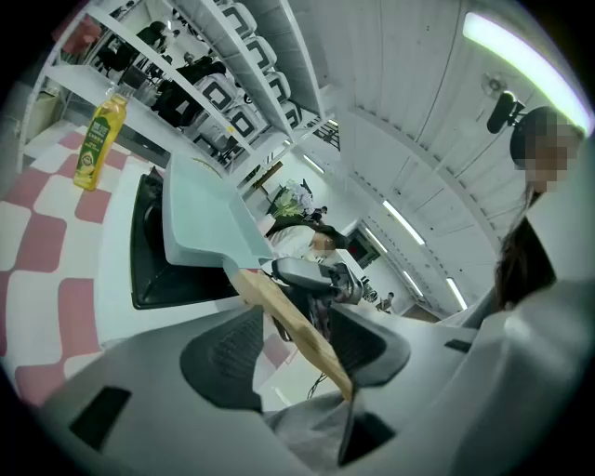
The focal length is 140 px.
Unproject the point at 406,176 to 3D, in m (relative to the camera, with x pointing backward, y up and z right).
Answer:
(-2.028, 1.122, 1.955)

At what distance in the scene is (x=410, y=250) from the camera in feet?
11.39

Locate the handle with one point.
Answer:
(288, 320)

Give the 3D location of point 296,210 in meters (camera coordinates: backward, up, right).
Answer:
(-0.524, 0.106, -0.006)

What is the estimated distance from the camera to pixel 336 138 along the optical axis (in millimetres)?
3942

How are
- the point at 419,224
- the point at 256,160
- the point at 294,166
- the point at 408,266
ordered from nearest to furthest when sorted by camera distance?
the point at 256,160 → the point at 419,224 → the point at 408,266 → the point at 294,166

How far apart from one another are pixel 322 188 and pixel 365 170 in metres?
1.93

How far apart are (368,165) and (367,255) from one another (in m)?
3.23

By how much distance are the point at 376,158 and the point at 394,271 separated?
12.867 ft

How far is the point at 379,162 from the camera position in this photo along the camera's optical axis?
240.4cm

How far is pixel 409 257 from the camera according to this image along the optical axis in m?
3.83

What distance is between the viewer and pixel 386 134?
1583 mm

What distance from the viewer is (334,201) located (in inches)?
186.24

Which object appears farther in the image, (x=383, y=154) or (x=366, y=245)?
(x=366, y=245)

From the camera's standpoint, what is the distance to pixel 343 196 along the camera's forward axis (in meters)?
4.64

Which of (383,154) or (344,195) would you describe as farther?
(344,195)

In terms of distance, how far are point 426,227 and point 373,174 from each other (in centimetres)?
168.8

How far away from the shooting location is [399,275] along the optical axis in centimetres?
429.6
